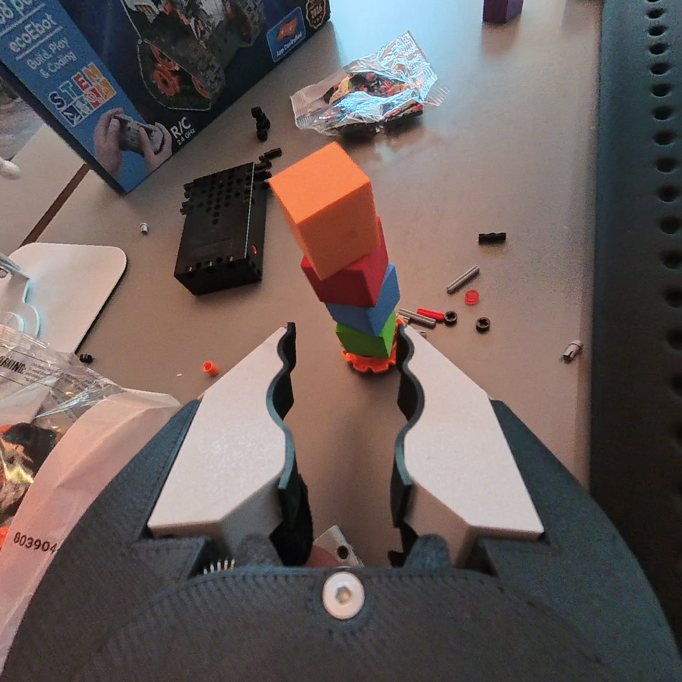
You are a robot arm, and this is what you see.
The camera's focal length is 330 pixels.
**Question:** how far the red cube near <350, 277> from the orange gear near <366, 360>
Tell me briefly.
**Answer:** About 0.072 m, straight-line.

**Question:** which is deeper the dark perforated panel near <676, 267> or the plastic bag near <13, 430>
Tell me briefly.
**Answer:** Farther: the plastic bag

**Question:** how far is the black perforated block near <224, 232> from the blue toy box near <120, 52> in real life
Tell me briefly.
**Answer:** They're about 0.194 m apart.

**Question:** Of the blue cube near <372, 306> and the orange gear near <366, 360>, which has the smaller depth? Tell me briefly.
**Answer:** Closer: the blue cube

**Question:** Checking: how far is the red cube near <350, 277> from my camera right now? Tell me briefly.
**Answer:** Around 0.124 m.

